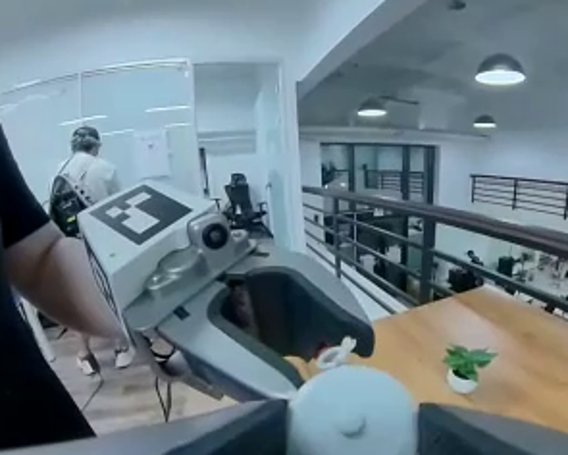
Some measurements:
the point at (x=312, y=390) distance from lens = 9.4 cm
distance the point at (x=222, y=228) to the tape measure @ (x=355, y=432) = 15.0 cm
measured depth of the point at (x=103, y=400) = 170.2 cm
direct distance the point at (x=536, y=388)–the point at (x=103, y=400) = 233.9 cm
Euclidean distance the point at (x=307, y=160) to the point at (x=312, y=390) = 625.9 cm
